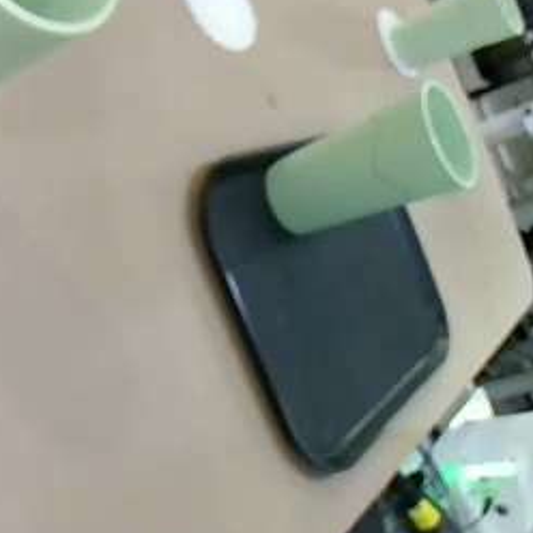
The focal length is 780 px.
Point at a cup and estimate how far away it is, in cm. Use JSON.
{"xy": [409, 153], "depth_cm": 56.3}
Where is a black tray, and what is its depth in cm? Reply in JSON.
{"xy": [336, 308], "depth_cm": 69.3}
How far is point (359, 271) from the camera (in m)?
0.75
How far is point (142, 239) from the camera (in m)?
0.51
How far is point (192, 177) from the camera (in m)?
0.57
